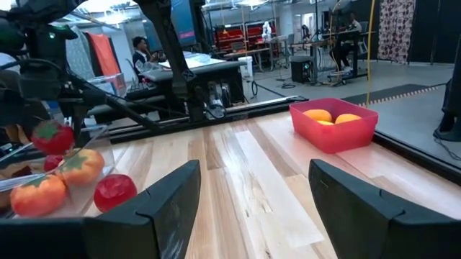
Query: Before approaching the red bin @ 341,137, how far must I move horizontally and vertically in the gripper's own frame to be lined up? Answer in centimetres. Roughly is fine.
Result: Right 20 cm / down 12 cm.
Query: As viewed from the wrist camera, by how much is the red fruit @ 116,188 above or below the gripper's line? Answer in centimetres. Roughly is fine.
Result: Down 16 cm.
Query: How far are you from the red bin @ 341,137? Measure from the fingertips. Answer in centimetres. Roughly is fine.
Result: About 41 cm.
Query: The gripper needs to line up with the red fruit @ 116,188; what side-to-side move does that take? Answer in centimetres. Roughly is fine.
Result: Left 20 cm.
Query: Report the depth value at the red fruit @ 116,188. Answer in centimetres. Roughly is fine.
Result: About 38 cm.
